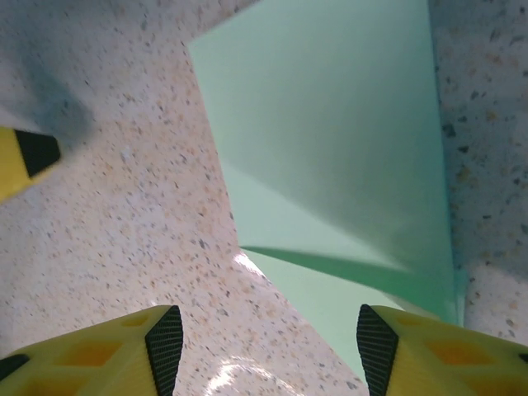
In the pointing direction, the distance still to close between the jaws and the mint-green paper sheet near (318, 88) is 6.7 centimeters.
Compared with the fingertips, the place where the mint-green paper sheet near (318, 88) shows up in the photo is higher.
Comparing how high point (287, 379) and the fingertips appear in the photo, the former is lower.
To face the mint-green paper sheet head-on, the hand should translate 1.9 centimeters right and 5.6 centimeters up.
